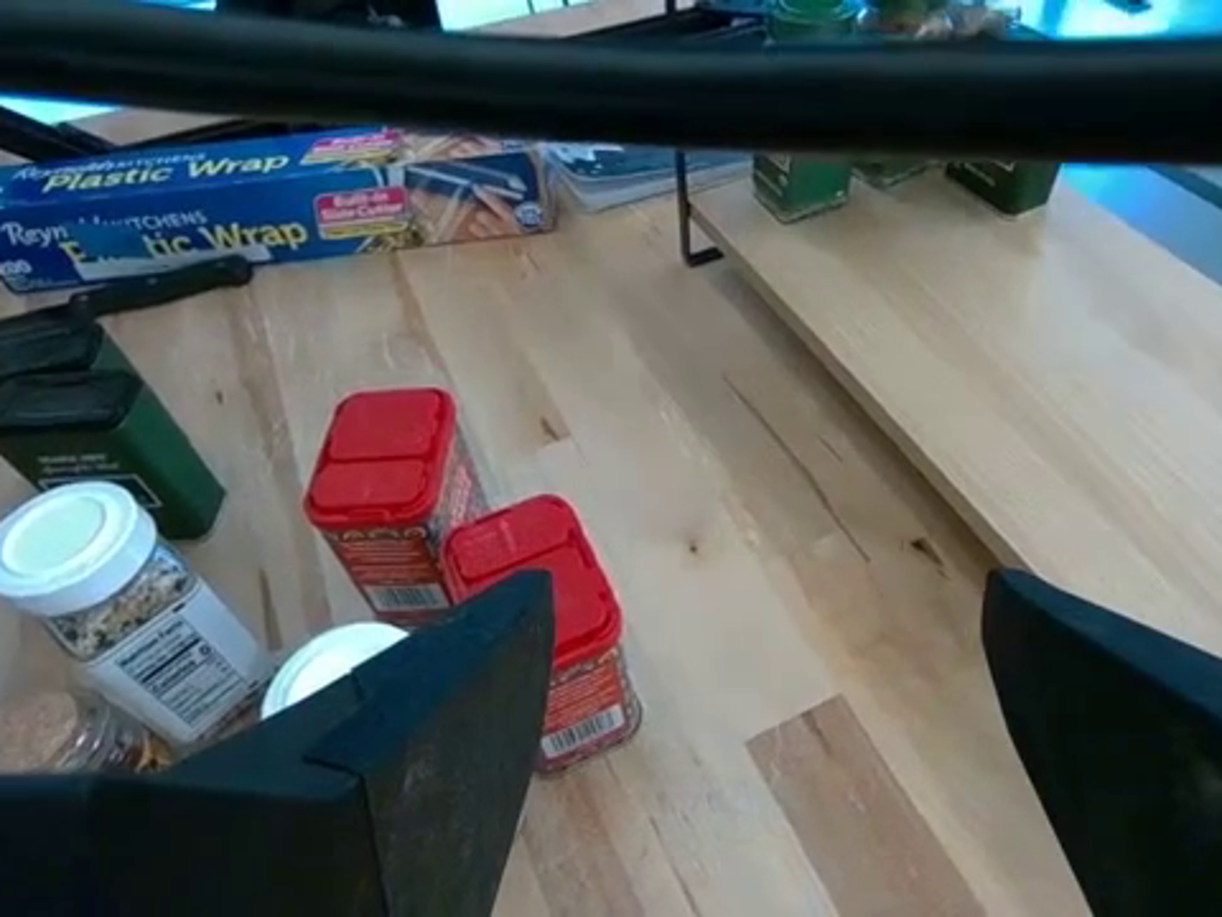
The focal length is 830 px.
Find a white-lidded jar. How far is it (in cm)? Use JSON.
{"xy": [77, 561], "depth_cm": 24.8}
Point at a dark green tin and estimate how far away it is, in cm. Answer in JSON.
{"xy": [77, 424], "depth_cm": 32.7}
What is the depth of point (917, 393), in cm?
37.2
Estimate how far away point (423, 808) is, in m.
0.07
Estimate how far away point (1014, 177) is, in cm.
44.0
